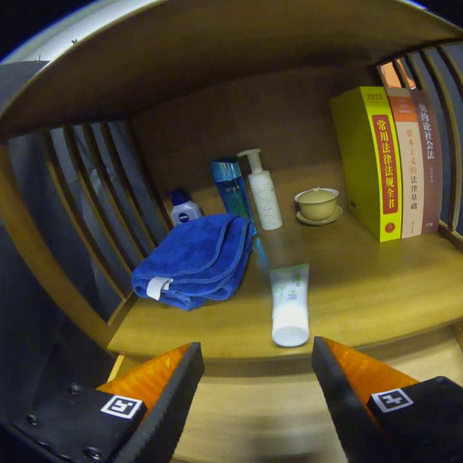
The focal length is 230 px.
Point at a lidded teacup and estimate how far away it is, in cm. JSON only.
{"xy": [317, 203], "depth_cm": 39.5}
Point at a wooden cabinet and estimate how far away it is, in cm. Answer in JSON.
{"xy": [293, 148], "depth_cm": 41.4}
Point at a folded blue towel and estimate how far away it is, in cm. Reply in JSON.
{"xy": [195, 262], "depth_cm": 31.3}
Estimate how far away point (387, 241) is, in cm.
32.2
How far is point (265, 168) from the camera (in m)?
0.439
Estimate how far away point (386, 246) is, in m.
0.313
